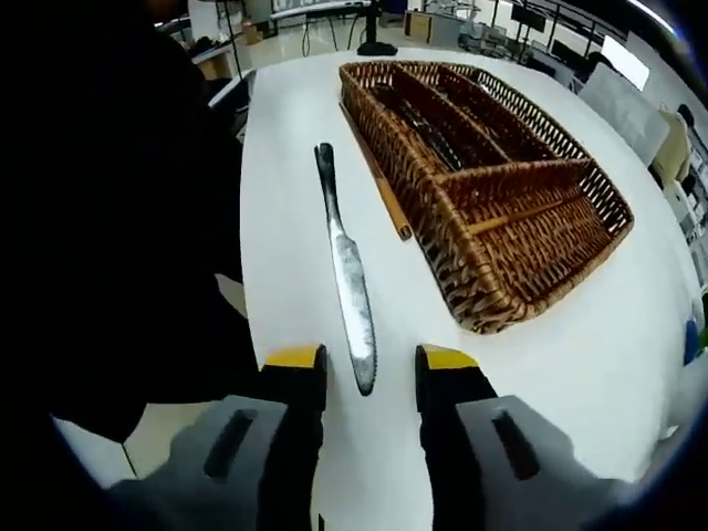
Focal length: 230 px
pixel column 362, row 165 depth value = 20.8 cm
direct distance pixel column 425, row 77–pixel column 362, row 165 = 23.6 cm
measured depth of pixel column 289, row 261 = 15.7 cm
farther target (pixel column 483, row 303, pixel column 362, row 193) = pixel column 362, row 193
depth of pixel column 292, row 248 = 16.3 cm
